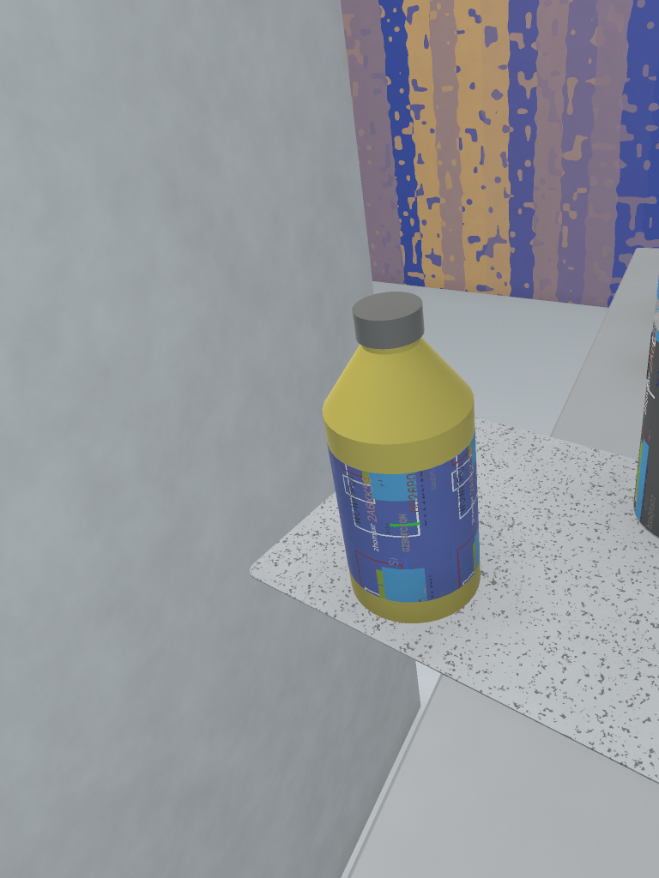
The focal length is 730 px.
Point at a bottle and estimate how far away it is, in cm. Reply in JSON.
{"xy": [404, 467], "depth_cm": 31.3}
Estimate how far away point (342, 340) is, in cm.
87.0
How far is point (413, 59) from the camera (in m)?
2.597
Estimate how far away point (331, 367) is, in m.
0.856
